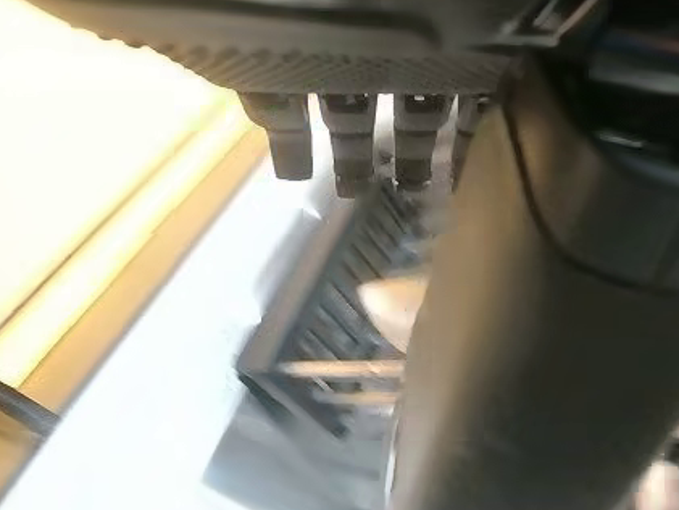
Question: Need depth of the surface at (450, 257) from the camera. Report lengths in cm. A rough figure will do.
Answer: Around 7 cm

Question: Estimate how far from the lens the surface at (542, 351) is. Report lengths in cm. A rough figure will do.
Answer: Around 6 cm

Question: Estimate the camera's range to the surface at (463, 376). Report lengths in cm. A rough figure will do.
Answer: Around 7 cm

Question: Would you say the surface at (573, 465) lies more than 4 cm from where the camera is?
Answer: Yes

